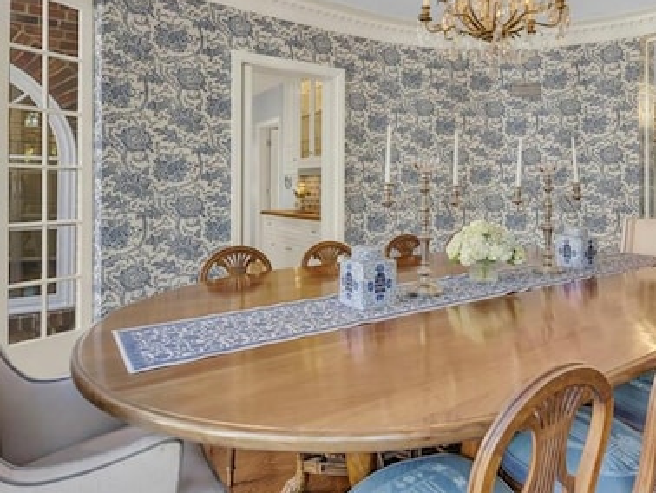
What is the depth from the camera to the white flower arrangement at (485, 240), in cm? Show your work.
Opposite edges: (445, 251), (522, 247)
True span across the line of sight ≈ 29.7 cm
Apparent span = √((522 − 445)² + (251 − 247)²) = 77 px
Focal length ≈ 500 px
Distance = focal length × true span / apparent span = 500 × 29.7 / 77 = 192.9 cm
